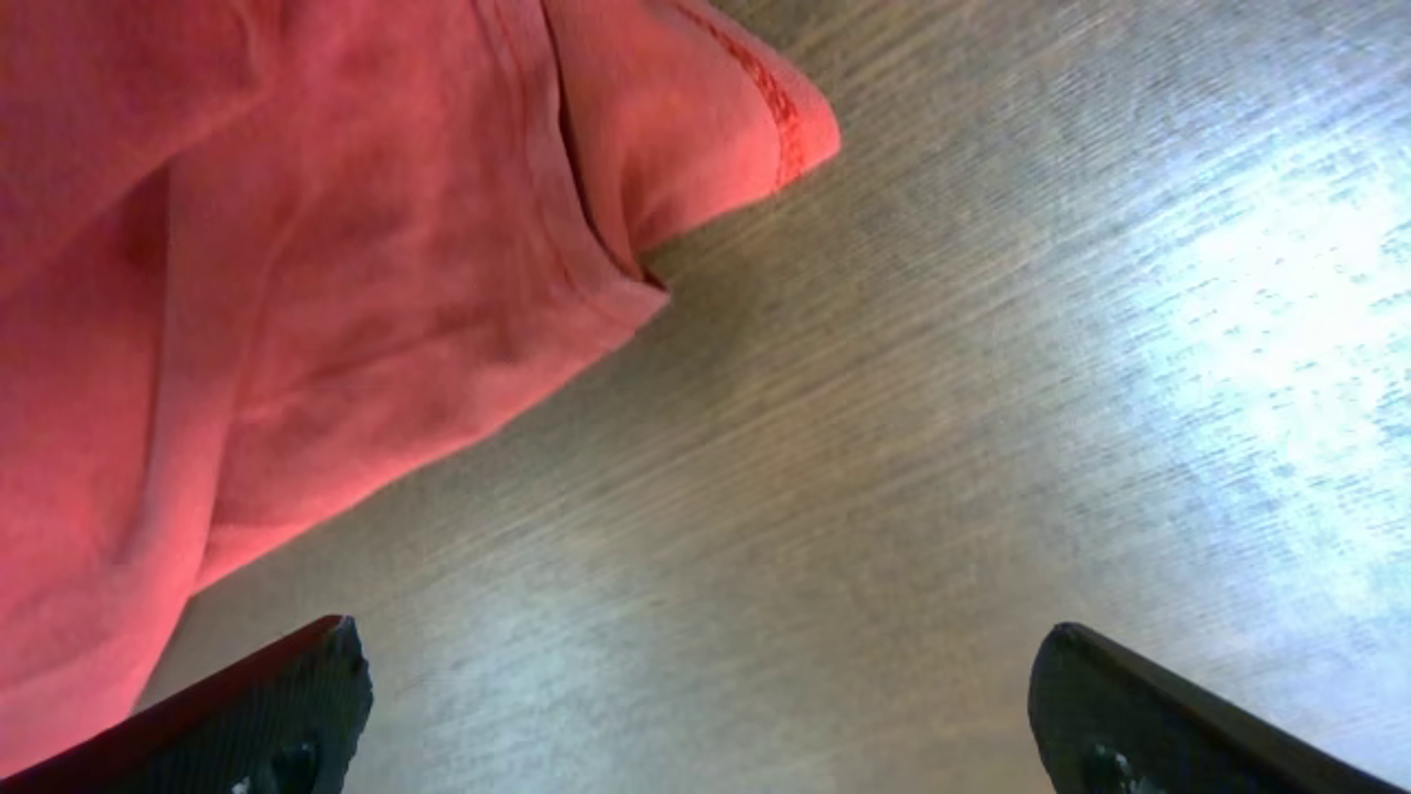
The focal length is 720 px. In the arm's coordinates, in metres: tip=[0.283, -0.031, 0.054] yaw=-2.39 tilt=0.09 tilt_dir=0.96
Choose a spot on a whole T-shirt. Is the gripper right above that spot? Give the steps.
Whole T-shirt: pixel (340, 190)
Spot straight below the gripper: (727, 429)
Error right in the image ~ -0.073 m
Error up in the image ~ 0.049 m
Image right, in the arm's axes = (cos(yaw), sin(yaw)) = (cos(-2.39), sin(-2.39)) = (-0.731, -0.683)
Image up, in the arm's axes = (-sin(yaw), cos(yaw)) = (0.683, -0.731)
Move = error right * image right + error up * image up = -0.073 * (-0.731, -0.683) + 0.049 * (0.683, -0.731) = (0.087, 0.014) m
Goal = tip + move = (0.283, -0.031) + (0.087, 0.014) = (0.370, -0.017) m
Length of the move = sqrt(0.087**2 + 0.014**2) = 0.088 m
Lined up (within 0.02 m)? 0.088 >= 0.02, so no
